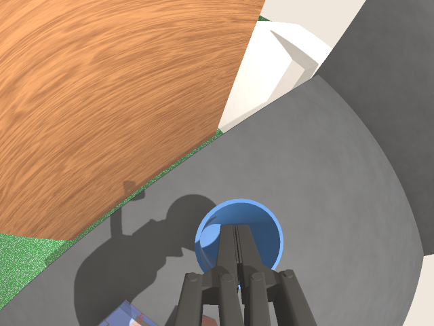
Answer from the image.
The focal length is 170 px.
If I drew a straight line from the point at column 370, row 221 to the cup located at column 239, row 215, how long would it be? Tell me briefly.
Approximately 36.8 cm.
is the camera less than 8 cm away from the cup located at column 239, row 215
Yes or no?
No
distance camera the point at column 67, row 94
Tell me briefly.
26.2 cm from the camera.
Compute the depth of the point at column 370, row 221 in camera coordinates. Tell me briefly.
The depth is 26.3 cm.
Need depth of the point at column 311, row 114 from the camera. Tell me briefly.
Roughly 34.3 cm from the viewpoint.
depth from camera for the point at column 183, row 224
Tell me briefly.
20.0 cm or so.
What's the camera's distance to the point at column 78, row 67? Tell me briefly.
It's about 24.0 cm away.
